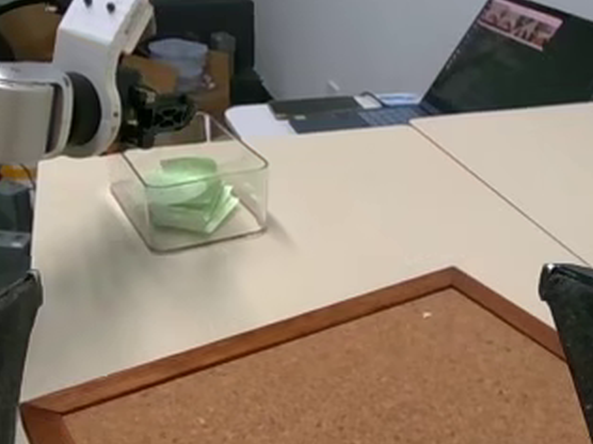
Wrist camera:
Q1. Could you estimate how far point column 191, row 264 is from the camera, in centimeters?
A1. Around 52.5 centimeters

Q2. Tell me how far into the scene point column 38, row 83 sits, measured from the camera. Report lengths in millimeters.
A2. Around 423 millimeters

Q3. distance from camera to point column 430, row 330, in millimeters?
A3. Around 440 millimeters

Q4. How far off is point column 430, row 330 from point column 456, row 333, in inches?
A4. Around 0.6 inches

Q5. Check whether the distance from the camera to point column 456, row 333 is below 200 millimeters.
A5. No

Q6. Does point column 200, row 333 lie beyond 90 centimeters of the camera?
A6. No

